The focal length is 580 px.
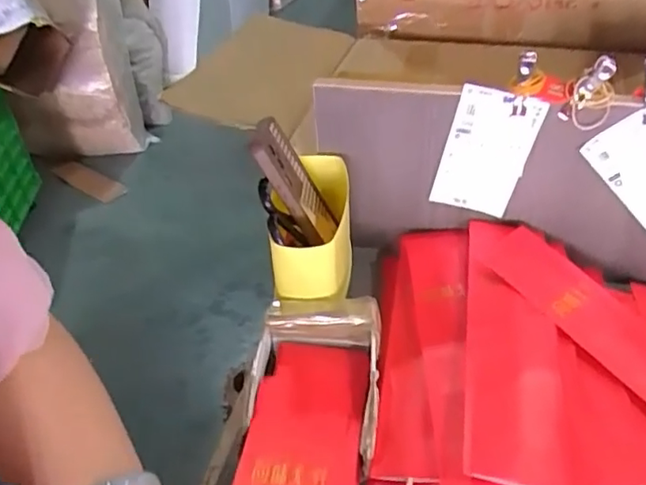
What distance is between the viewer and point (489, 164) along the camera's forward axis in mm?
568

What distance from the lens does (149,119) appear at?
2.29 m

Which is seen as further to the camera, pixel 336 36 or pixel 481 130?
pixel 336 36

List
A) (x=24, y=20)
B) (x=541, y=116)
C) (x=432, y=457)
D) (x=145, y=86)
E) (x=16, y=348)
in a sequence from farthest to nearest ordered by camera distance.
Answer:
(x=145, y=86), (x=24, y=20), (x=541, y=116), (x=432, y=457), (x=16, y=348)

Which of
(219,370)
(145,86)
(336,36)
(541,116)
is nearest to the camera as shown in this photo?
(541,116)

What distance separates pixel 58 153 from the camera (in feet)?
7.13

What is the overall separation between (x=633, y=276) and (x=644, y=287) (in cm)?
2.1

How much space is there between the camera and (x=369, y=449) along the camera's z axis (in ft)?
1.48

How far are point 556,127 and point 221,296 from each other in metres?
1.26

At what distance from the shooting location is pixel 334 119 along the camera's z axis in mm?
587

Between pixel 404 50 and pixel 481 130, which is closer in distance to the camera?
pixel 481 130

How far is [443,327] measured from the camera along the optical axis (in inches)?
20.55

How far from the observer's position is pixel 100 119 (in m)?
2.12

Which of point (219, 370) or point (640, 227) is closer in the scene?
point (640, 227)

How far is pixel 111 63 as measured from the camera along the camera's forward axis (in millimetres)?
2076

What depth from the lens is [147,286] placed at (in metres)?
1.84

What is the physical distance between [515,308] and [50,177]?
1924 mm

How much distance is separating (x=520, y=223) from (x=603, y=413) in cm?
19.9

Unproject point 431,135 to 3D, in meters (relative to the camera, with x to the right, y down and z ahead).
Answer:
(0.104, -0.103, 0.559)

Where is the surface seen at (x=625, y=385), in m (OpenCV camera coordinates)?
(0.246, 0.116, 0.482)

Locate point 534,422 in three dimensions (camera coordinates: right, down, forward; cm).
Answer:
(15.5, 13.2, 43.4)

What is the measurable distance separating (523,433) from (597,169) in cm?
25.6

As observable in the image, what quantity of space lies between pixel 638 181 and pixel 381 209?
24.6cm
